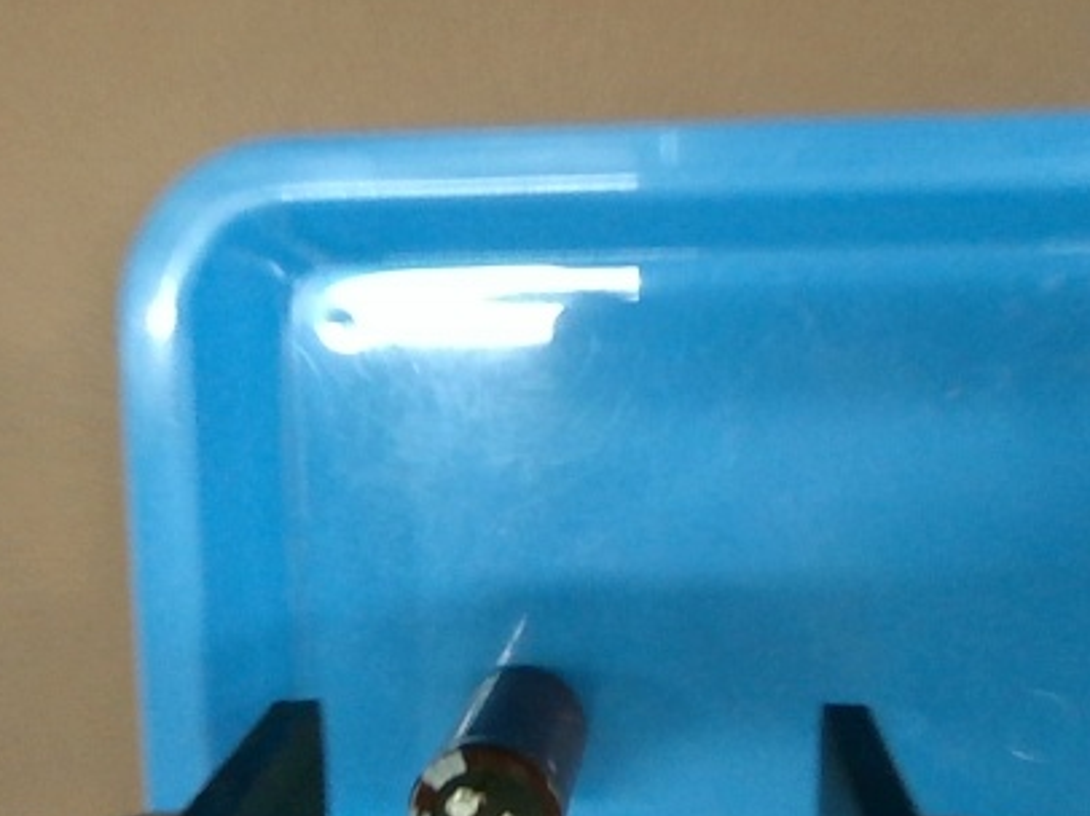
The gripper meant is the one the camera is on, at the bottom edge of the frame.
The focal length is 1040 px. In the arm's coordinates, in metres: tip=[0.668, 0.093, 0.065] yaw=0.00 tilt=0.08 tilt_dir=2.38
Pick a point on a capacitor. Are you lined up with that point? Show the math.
Capacitor: at (492, 795)
Spot straight below the gripper: (608, 648)
Gap right in the picture: about -0.017 m
Gap up in the picture: about -0.012 m
Picture right, in the arm's axes = (cos(yaw), sin(yaw)) = (cos(0.00), sin(0.00)) = (1.000, 0.000)
Picture up, in the arm's axes = (-sin(yaw), cos(yaw)) = (0.000, 1.000)
Move = gap right * picture right + gap up * picture up = -0.017 * (1.000, 0.000) + (-0.012) * (0.000, 1.000) = (-0.017, -0.012) m
New position = tip + move = (0.668, 0.093) + (-0.017, -0.012) = (0.651, 0.081) m
Distance to move = sqrt((-0.017)^2 + (-0.012)^2) = 0.021 m
Lined up (within 0.02 m)? 0.021 >= 0.02, so no
